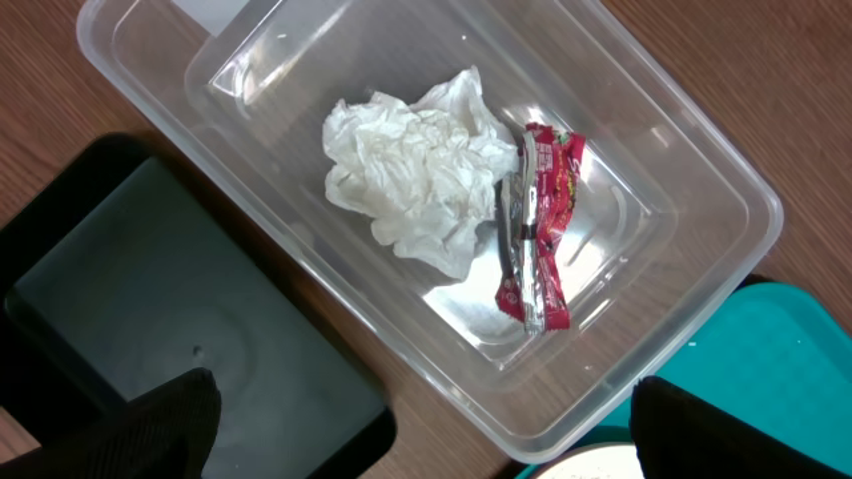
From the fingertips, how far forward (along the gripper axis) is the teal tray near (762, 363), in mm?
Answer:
180 millimetres
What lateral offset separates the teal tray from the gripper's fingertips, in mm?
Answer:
right: 253 millimetres
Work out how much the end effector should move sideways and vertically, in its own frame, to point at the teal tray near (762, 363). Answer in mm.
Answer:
right: 253 millimetres; down: 155 millimetres
